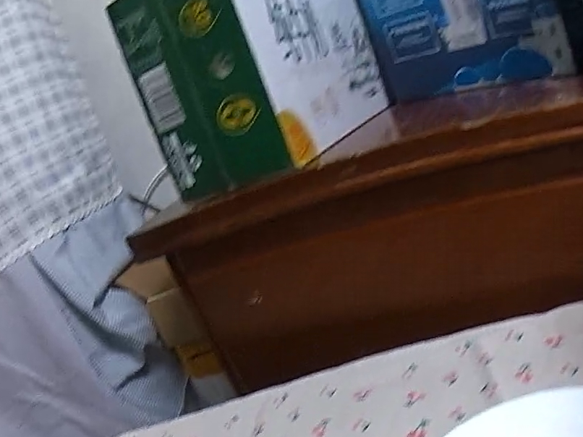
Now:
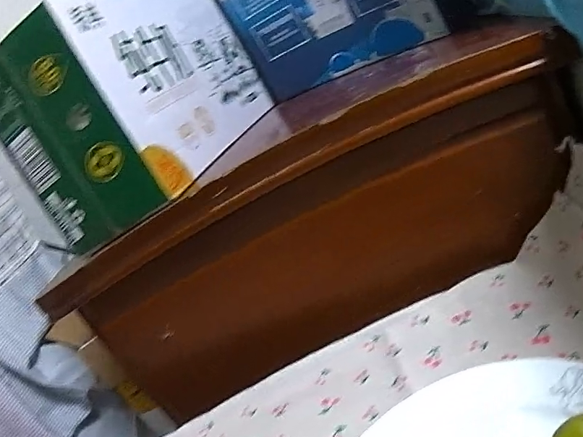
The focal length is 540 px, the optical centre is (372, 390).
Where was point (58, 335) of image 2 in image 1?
[129, 282]
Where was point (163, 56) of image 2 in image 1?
[306, 30]
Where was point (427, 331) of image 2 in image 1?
[520, 347]
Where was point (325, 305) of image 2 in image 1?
[420, 304]
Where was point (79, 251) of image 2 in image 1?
[185, 198]
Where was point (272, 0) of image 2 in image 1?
[410, 3]
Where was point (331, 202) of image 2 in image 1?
[451, 206]
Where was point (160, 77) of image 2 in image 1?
[301, 49]
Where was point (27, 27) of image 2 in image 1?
out of view
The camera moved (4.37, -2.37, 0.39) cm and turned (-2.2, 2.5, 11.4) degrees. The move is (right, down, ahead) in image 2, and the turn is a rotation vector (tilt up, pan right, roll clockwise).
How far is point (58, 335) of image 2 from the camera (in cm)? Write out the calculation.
Match in image 1: (129, 282)
Lens distortion: too large to triangulate
Estimated depth ≈ 64.1 cm
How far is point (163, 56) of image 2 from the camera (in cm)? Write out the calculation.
Match in image 1: (306, 30)
Lens distortion: too large to triangulate
Estimated depth ≈ 39.1 cm
